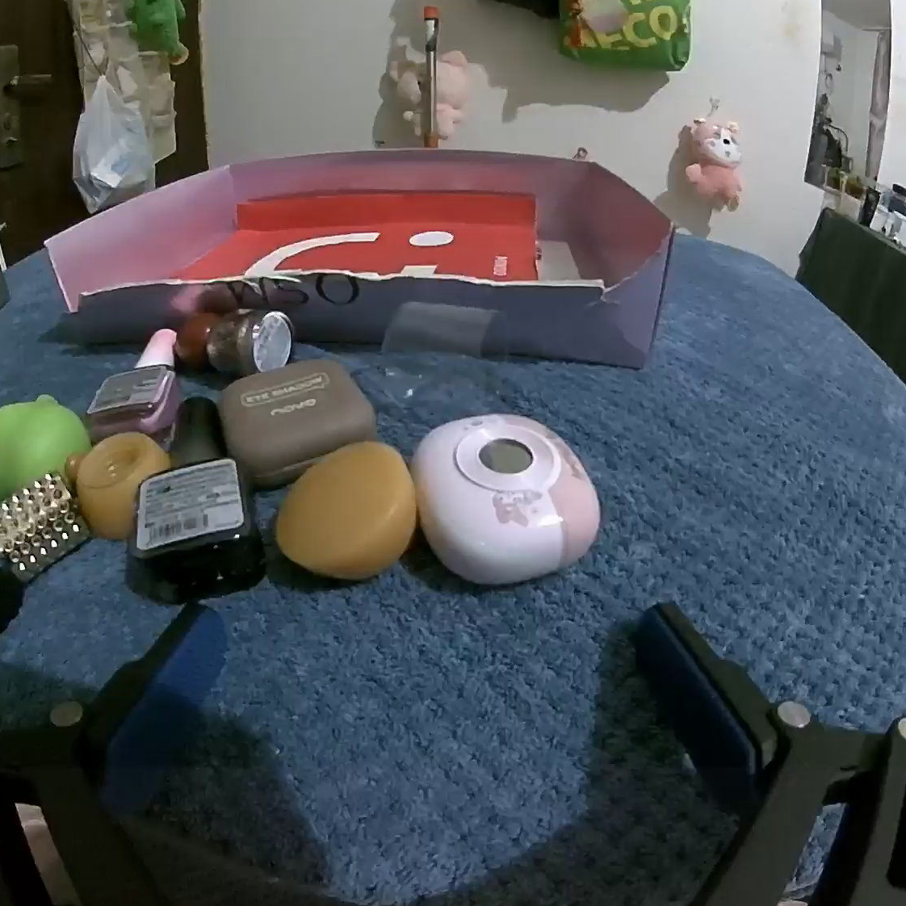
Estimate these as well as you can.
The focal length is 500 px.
Distance from camera: which is greater, the blue mat near (752, 513) or the pink case near (505, 497)? Return JSON. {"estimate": "blue mat"}
Edge to edge, how wide is the pink case near (505, 497) (centimeters)? Return JSON. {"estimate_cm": 4.4}
